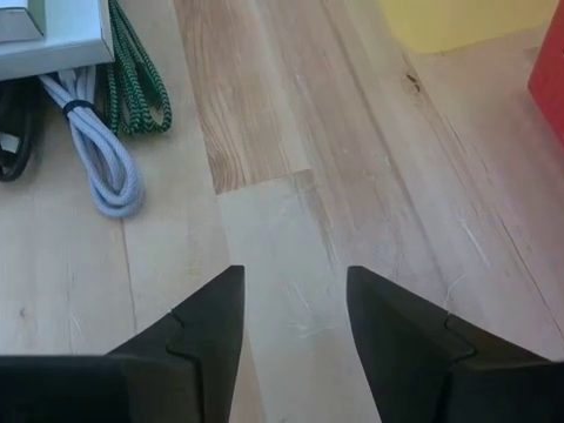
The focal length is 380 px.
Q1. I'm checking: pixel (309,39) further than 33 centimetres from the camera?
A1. No.

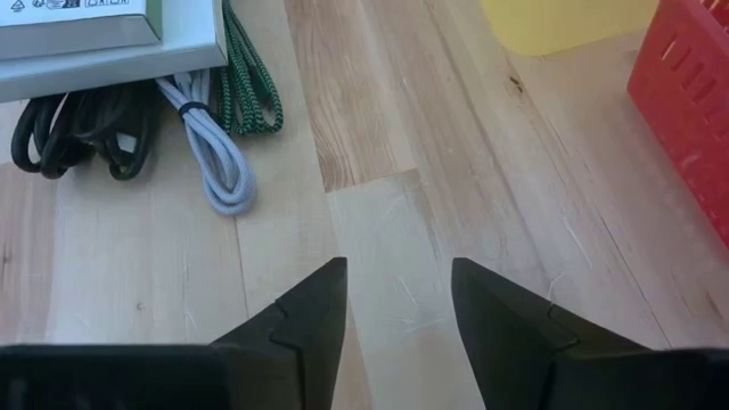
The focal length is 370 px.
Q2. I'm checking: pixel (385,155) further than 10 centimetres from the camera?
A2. Yes.

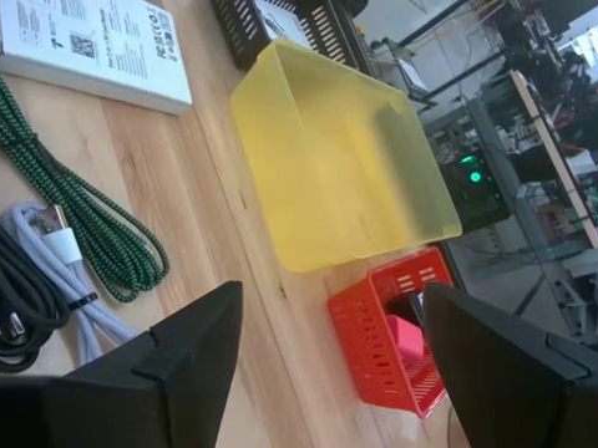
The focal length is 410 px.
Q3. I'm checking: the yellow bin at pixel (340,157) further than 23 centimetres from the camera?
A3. Yes.

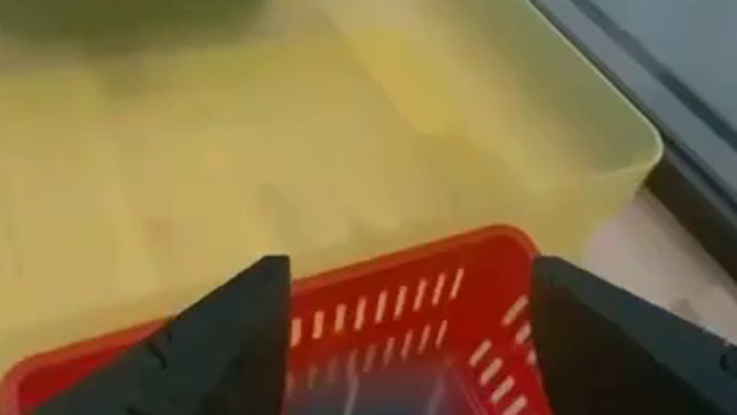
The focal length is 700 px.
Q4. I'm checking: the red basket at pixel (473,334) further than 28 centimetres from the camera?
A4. No.

